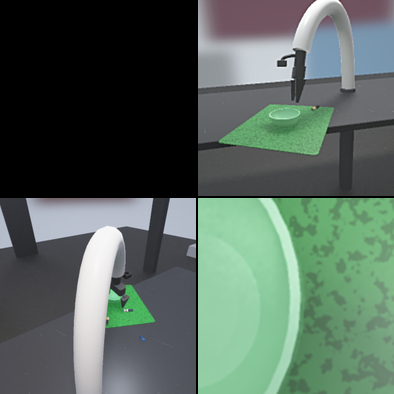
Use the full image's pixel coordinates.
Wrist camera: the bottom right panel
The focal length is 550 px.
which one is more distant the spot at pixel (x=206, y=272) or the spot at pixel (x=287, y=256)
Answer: the spot at pixel (x=206, y=272)
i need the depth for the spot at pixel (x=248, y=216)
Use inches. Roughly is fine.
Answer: around 8 inches
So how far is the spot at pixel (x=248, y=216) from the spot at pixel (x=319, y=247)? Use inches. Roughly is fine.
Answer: around 1 inch
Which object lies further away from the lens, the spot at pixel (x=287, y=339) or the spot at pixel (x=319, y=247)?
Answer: the spot at pixel (x=319, y=247)
